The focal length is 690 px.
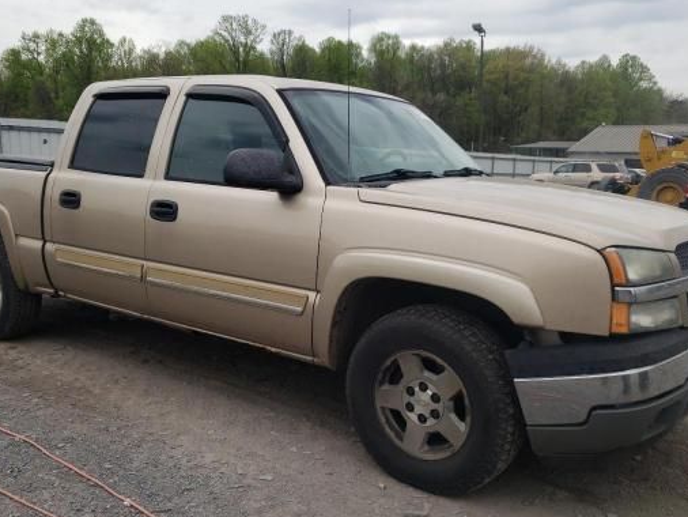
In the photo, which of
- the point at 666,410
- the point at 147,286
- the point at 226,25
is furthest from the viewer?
the point at 226,25

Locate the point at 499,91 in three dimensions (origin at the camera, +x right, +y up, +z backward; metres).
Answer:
(16.95, 18.12, -76.23)

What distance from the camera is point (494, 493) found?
320cm

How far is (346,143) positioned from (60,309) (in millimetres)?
3933

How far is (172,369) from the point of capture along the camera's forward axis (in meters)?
4.78

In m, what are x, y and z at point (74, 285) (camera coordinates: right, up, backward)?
(-1.80, -0.18, -4.60)

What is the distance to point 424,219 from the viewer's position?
10.0 ft

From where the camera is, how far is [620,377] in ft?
8.71

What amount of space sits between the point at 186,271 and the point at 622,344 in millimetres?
2310

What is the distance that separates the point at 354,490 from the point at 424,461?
36cm

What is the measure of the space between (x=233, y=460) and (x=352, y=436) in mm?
700

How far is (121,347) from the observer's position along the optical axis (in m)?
5.28

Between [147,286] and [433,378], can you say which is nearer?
[433,378]

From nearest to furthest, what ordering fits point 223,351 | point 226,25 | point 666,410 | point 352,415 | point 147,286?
point 666,410 < point 352,415 < point 147,286 < point 223,351 < point 226,25

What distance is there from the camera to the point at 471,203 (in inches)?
120

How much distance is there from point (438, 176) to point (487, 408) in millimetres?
1477

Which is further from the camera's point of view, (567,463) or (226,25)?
(226,25)

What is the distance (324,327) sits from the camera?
337cm

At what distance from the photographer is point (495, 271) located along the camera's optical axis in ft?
9.29

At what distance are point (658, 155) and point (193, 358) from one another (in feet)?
57.2

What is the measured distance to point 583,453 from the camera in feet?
9.22

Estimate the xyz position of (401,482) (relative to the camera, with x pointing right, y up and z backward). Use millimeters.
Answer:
(271, -1049, -3228)

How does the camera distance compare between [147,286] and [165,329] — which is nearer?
[147,286]
